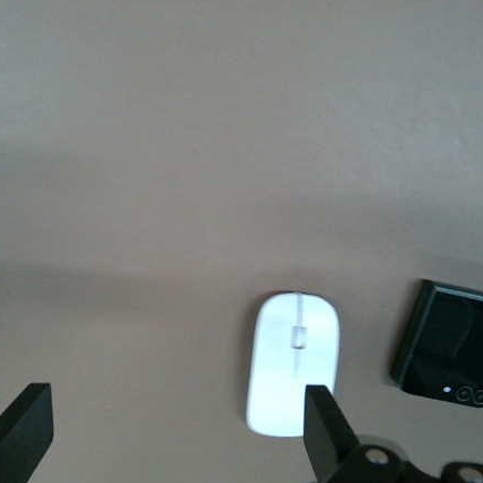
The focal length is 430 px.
(1) Would a move to the left bring the gripper in line with the phone? (yes/no)
Solution: no
(2) Moving forward 6.9 cm along where it's aimed, does the hand stay short of the mouse? (yes/no)
Solution: yes
(3) Please tell me the depth of the phone as seen from the camera. (Unit: centimeters) Tell me briefly.
Solution: 30.0 cm or so.
(4) Lateral shift needed to align the end effector with the mouse? (Unit: centimeters) Tell me briefly.
Solution: Roughly 7.0 cm right.
